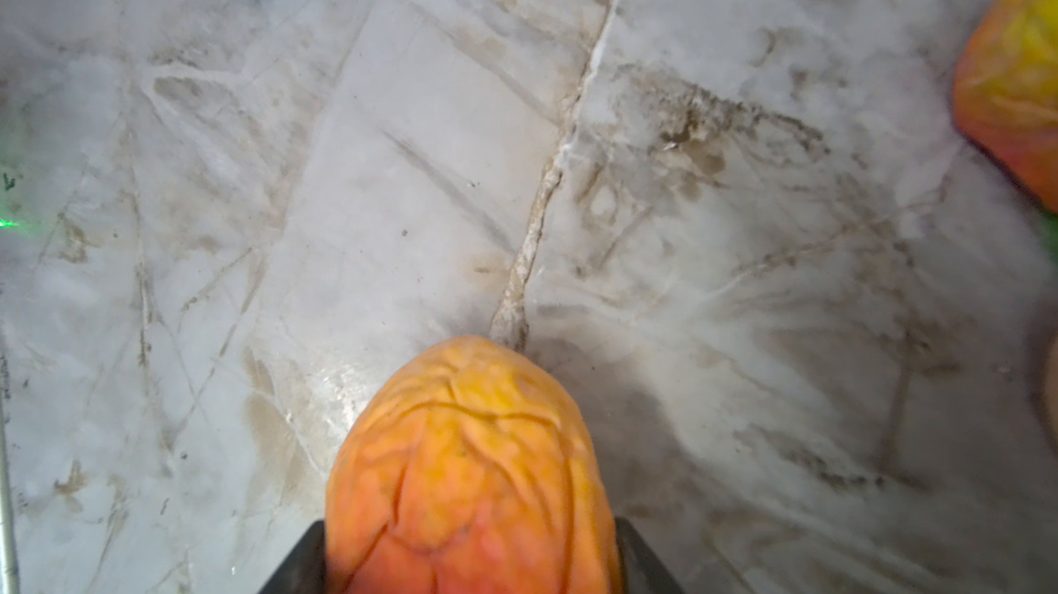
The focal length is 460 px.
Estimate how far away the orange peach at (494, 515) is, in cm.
7.7
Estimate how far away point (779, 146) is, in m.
0.128
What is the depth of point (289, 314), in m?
0.148
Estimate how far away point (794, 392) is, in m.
0.117
